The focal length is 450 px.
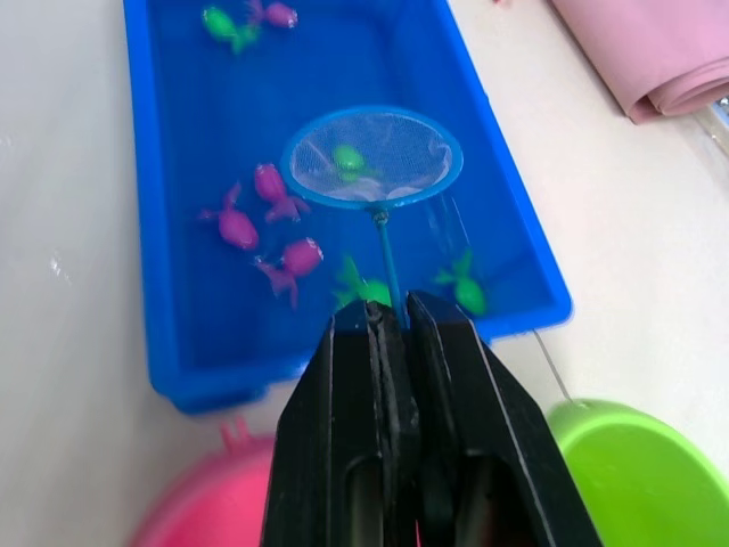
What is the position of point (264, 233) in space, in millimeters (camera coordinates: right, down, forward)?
(-57, -21, 253)

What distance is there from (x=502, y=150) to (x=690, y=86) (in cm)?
28.1

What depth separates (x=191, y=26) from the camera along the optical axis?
0.296 metres

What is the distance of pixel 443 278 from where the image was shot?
0.275 meters

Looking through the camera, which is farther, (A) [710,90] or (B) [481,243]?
(A) [710,90]

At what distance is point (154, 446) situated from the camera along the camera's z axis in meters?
0.215

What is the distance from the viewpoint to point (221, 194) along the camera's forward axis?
257mm

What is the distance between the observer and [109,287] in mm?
235

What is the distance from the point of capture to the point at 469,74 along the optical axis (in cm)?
26.5

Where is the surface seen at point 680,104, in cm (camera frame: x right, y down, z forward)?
(30.3, -15.9, 42.5)

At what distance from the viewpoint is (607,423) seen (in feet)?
0.652

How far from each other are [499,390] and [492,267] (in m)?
0.209

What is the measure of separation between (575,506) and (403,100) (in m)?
0.311

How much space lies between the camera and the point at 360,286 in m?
0.257

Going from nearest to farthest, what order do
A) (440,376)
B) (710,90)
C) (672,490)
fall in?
(440,376) → (672,490) → (710,90)

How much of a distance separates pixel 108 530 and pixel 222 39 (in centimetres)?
29.1

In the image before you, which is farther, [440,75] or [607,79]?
[607,79]

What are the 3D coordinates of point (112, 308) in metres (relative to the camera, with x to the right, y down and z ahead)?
(-0.133, 0.020, 0.232)

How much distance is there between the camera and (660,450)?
204 millimetres

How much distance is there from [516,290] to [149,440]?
0.206 metres

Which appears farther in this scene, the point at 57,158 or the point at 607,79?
the point at 607,79

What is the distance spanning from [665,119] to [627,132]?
0.066 metres

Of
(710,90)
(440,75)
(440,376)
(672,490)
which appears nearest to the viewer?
(440,376)
